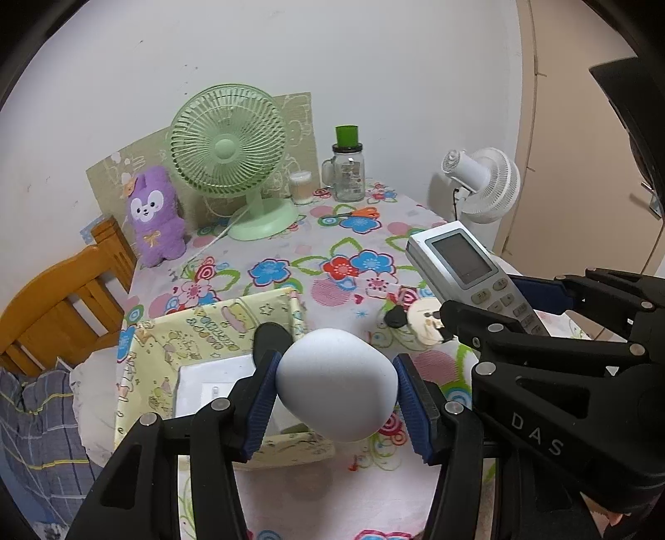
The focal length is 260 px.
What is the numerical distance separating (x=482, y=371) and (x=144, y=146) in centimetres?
68.3

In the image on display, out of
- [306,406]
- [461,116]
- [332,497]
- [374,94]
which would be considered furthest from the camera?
[461,116]

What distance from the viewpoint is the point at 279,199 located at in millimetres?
598

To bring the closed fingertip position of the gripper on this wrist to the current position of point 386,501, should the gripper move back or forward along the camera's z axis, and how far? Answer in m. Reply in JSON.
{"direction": "forward", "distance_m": 0.046}

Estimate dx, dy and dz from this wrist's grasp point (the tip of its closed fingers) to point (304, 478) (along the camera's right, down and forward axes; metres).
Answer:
(-0.030, 0.150, 0.070)

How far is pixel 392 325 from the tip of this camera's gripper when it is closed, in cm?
21.1

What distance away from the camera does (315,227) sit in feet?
1.716

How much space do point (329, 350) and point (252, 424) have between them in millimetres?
46

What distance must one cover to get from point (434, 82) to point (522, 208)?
820 mm

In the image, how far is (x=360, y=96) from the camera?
1.824 ft

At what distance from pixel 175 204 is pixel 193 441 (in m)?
0.572

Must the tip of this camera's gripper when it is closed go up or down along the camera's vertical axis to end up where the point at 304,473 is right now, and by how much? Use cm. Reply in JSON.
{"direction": "down", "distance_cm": 14.6}

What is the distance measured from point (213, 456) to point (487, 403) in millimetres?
80

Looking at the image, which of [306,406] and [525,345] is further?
[306,406]

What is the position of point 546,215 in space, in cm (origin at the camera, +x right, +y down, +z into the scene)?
(104.4, -36.8, 89.9)

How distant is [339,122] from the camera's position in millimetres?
589

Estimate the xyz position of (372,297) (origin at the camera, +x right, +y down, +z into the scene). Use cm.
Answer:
(5.4, 1.0, 36.9)

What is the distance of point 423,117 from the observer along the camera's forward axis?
2.179 feet

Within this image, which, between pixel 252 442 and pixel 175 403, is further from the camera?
pixel 175 403

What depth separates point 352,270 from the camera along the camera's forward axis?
417 millimetres

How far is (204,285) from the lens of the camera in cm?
42.4

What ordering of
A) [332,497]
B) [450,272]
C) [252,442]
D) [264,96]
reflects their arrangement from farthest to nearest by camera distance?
[264,96] → [332,497] → [450,272] → [252,442]

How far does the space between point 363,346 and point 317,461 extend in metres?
0.182

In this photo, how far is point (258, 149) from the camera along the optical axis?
365 mm

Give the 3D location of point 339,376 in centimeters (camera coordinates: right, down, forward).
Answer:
(0.2, 3.5, 10.0)

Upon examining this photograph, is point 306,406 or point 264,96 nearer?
point 306,406

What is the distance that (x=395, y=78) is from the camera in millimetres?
542
